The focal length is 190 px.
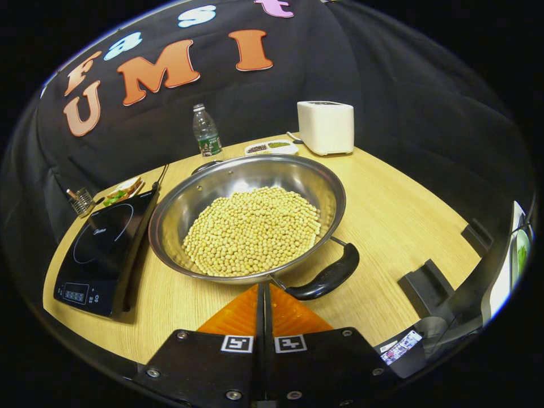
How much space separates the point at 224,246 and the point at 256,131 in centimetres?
69.4

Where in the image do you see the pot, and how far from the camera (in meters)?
(247, 218), 0.276 meters

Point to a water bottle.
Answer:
(205, 130)

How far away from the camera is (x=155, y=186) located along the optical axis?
0.457 metres

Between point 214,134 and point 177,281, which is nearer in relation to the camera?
point 177,281

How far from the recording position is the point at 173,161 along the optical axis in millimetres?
734

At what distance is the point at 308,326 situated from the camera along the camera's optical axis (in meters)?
0.078

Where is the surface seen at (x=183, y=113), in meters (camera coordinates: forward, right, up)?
(0.614, -0.368, 0.443)

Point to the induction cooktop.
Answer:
(102,249)

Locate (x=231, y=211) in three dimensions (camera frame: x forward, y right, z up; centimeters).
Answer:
(29.3, -6.7, -1.3)

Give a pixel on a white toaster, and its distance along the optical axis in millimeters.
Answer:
(325, 127), 419 millimeters

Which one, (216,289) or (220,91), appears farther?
(220,91)

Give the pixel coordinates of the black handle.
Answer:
(326, 276)

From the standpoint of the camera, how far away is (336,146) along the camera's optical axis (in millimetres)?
452

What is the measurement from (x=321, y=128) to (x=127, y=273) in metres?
0.536

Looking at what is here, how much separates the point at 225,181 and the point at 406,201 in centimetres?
35.2

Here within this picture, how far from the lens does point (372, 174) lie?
372mm

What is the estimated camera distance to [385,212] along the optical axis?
267 mm

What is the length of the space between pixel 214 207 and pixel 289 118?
0.676 m

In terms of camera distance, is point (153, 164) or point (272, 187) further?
point (153, 164)

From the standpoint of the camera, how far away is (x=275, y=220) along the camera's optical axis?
26.6 centimetres

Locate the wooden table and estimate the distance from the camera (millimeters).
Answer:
(398, 215), 254 millimeters

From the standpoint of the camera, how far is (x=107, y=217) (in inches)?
11.22
